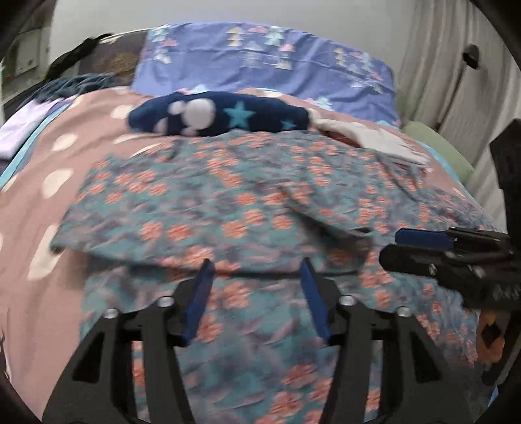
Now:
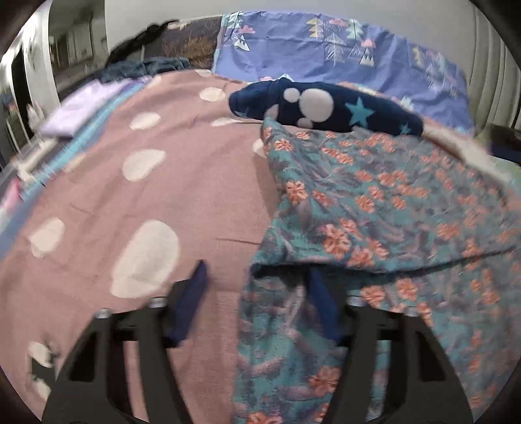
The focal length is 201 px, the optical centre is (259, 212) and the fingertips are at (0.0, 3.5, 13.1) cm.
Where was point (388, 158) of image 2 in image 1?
[248, 153]
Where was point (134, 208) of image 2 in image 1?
[46, 219]
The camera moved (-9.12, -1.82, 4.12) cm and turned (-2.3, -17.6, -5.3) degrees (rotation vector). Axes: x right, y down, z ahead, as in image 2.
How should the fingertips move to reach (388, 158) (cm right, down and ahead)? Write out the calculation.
In image 1: (248, 153)
Lens distortion: too large to triangulate
Estimated depth ~ 21.1 cm
Right of the camera ~ 16.5 cm
Down from the camera ~ -6.9 cm
From the fingertips = (right, down, depth) - fingertips = (16.5, -6.9, 21.1) - (0.0, 3.5, 13.1) = (16.5, -10.4, 8.0) cm
Between the fingers? no
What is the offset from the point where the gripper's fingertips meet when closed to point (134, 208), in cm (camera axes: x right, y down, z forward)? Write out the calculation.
In image 1: (46, 219)
Lens distortion: too large to triangulate
Estimated depth ~ 18.1 cm
Right of the camera ~ -13.0 cm
Down from the camera ~ -0.4 cm
From the fingertips = (right, down, depth) - fingertips = (-13.0, -0.4, 18.1) - (0.0, 3.5, 13.1) = (-13.0, -3.9, 5.0) cm
Between the fingers? no
